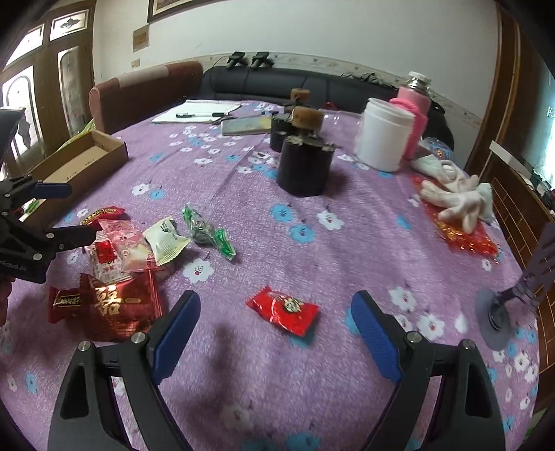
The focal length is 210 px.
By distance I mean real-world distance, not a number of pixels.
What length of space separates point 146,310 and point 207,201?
0.130 metres

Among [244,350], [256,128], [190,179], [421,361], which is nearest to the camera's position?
[421,361]

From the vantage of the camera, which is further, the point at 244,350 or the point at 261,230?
the point at 261,230

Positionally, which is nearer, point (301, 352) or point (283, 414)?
point (283, 414)

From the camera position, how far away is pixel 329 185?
0.811 feet

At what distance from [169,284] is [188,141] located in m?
0.285

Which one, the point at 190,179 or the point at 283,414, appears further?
the point at 190,179

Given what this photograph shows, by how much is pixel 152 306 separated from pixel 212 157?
231 millimetres

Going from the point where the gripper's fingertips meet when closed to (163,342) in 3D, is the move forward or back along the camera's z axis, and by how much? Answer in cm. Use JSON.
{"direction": "back", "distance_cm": 6.1}

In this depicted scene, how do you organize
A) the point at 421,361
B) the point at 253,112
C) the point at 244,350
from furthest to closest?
the point at 253,112, the point at 244,350, the point at 421,361

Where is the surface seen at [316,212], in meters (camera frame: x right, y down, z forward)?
(0.041, -0.021, 0.216)

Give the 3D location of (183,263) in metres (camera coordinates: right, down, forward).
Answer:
(-0.076, 0.025, 0.162)

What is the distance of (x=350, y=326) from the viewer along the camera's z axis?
13.6cm

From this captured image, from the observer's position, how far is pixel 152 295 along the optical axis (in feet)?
0.409

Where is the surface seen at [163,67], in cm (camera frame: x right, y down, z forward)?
(-82.2, -121.8, 103.6)

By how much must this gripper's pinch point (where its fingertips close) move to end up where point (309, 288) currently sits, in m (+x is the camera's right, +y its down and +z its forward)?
(0.024, 0.005, 0.028)

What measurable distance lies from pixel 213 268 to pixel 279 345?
0.078 metres

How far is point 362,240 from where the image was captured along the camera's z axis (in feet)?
0.635

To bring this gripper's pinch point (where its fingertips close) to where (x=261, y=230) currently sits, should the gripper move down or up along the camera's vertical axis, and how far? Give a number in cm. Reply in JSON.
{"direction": "up", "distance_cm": 3.9}

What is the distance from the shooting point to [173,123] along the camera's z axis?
41.7 cm

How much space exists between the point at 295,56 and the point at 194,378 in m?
1.734

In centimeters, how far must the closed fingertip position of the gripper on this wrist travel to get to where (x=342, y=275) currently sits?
6.5

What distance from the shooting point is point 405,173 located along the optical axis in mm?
309

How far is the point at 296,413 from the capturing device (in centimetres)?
9.3

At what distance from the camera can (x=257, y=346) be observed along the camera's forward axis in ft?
0.404

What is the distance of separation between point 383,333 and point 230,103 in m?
0.633

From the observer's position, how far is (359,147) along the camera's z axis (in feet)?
1.030
